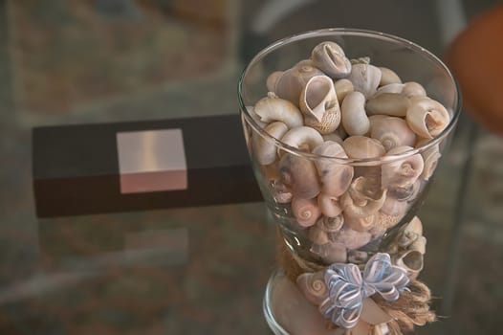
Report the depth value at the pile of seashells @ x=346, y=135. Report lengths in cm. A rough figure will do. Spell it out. Sixty-eight centimetres.
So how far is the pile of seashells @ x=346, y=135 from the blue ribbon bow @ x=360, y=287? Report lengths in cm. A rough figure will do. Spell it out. Seven centimetres.
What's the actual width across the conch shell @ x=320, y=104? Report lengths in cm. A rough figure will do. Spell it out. Two centimetres.
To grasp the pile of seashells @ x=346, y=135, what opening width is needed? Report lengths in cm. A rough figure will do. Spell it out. Nine centimetres.
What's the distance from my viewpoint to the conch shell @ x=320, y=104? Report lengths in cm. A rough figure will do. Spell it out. Sixty-seven centimetres.
